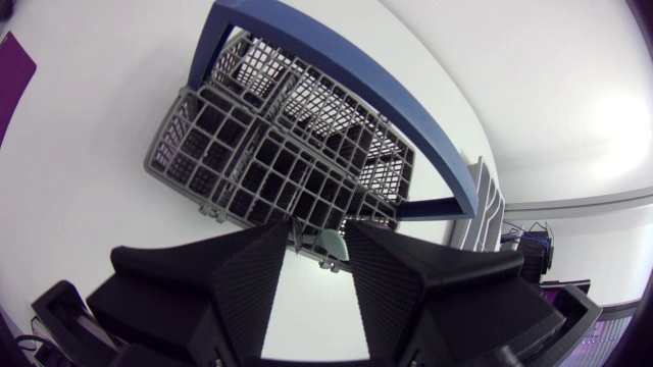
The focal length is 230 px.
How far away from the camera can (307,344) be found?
0.894ft

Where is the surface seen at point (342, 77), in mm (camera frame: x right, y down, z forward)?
(10, -35, 85)

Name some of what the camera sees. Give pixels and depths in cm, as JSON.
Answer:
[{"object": "basket", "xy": [275, 153], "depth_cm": 16.5}]

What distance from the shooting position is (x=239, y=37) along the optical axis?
155mm

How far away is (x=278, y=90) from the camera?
173 mm

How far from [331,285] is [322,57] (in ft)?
1.02

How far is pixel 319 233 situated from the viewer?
17.2cm

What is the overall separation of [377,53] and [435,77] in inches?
8.84

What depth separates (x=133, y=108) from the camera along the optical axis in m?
0.20

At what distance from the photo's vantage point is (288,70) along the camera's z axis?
0.17 metres

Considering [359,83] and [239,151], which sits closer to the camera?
[359,83]

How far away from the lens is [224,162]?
0.15 meters

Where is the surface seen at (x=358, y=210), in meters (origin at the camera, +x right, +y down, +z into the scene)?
(0.036, 0.038, 0.195)

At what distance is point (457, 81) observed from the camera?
0.60 meters

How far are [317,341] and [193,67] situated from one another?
375mm

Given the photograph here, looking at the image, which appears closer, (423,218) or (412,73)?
(423,218)

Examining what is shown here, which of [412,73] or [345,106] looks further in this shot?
[412,73]

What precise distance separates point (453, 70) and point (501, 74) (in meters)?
0.16
